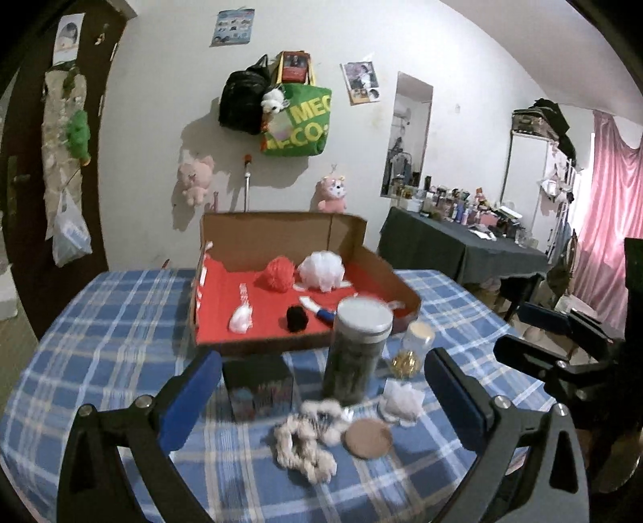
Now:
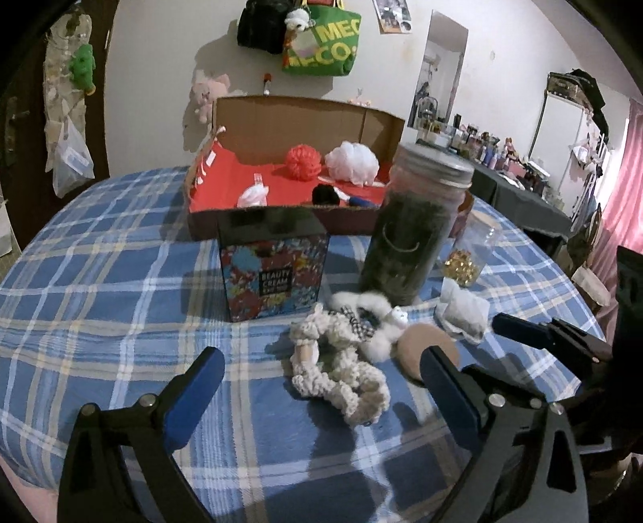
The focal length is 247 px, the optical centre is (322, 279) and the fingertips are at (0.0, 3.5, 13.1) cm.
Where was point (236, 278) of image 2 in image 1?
[238, 402]
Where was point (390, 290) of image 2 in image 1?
[342, 397]
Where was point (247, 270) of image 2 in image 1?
[244, 399]
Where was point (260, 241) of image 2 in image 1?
[250, 385]
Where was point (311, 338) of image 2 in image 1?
[286, 436]
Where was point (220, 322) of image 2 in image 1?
[229, 422]
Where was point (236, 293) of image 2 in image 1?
[239, 409]
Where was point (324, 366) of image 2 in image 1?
[297, 449]
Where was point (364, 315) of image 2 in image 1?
[322, 416]
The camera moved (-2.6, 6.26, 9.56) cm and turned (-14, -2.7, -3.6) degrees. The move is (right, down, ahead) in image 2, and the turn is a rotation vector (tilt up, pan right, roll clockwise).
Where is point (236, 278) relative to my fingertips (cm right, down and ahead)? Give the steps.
In image 1: (238, 402)
Lens distortion: too large to triangulate
Depth ≈ 14.4 cm
Right of the camera ≈ -5.2 cm
Down from the camera ≈ -0.1 cm
From the fingertips = (right, down, depth) - fingertips = (-5.2, -0.1, 14.4) - (0.0, 3.5, 13.1) = (-5.2, -3.6, 1.3) cm
Between the fingers? no
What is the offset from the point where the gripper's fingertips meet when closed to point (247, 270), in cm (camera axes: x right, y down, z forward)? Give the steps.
In image 1: (244, 399)
Lens distortion: too large to triangulate
Depth ≈ 14.3 cm
Right of the camera = (x - centre x) · depth / focal length = (247 - 322) · 14.3 / 247 = -4.3 cm
Down from the camera = (y - centre y) · depth / focal length = (270 - 279) · 14.3 / 247 = -0.5 cm
From the fingertips = (right, down, depth) - fingertips = (-4.3, -0.5, 14.3) - (0.0, 3.5, 13.1) = (-4.3, -4.0, 1.2) cm
Between the fingers? no
